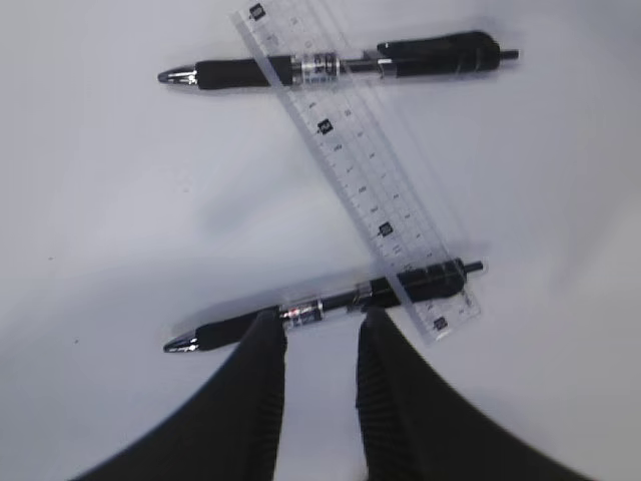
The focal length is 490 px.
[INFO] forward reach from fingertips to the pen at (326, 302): 9.0 cm
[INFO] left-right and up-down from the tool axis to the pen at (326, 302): 0.5 cm right, then 5.4 cm down
